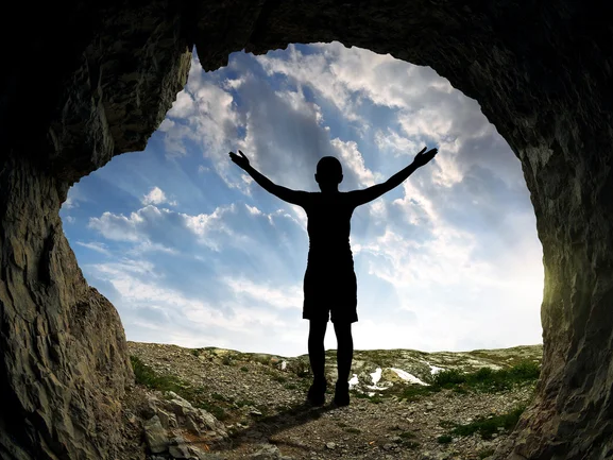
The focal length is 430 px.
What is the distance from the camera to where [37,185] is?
613 cm

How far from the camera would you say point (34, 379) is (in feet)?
17.1

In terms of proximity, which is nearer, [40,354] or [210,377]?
[40,354]

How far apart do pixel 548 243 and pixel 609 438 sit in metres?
3.29

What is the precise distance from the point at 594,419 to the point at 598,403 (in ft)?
0.59

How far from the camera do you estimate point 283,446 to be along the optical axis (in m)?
7.51

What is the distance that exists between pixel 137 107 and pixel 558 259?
7122 millimetres

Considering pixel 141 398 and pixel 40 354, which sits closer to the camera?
pixel 40 354

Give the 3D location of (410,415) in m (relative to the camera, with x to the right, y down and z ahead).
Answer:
(2.33, 4.15, 9.60)

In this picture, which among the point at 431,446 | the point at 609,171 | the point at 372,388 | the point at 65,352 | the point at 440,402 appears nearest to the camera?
the point at 609,171

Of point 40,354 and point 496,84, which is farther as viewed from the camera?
point 496,84

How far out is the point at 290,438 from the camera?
7.88 metres

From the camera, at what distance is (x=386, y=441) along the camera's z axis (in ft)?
25.9

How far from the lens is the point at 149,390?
8699mm

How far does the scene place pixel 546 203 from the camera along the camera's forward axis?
6.78 metres

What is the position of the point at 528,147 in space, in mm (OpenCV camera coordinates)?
(3639, -1356, 7032)

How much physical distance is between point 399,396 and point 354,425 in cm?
343

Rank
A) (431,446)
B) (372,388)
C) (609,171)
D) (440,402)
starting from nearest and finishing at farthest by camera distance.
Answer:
(609,171) < (431,446) < (440,402) < (372,388)

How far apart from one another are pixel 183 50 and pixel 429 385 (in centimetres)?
1114

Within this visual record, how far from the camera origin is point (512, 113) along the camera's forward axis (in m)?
6.90

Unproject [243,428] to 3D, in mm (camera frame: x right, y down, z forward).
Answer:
(-1221, 3876, 8406)

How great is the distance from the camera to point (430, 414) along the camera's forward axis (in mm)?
9505

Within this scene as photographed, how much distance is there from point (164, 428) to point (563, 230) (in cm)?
705
